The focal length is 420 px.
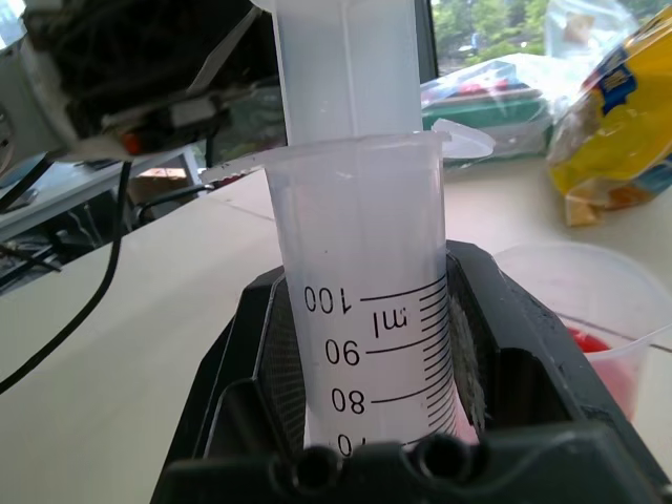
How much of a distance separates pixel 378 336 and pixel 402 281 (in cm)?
1.1

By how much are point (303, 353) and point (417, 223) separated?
0.111ft

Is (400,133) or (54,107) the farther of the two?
(54,107)

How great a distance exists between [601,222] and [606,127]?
0.075 metres

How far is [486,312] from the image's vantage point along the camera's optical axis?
0.066m

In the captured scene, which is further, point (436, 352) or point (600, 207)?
point (600, 207)

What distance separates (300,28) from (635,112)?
34.1cm

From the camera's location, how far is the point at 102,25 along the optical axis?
120 millimetres

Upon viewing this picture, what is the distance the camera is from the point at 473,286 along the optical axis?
0.073 m

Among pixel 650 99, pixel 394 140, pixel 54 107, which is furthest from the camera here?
pixel 650 99

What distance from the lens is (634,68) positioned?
31.2 centimetres

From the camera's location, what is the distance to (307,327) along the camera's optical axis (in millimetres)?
82

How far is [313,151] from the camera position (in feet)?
0.236

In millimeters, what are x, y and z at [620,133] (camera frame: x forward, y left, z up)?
(323, -224, 90)

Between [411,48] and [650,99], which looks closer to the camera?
[411,48]

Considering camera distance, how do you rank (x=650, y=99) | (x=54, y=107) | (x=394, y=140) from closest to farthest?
(x=394, y=140), (x=54, y=107), (x=650, y=99)

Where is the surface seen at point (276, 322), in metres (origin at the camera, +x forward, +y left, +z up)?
(0.077, 0.010, -0.013)

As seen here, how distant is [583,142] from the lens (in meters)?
0.346

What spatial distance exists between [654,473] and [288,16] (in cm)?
8.8

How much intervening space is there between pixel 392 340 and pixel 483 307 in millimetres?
19

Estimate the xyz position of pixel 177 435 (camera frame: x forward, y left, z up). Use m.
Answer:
(0.059, 0.022, -0.027)

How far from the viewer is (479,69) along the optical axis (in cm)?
47.1

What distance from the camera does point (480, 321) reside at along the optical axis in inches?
2.59
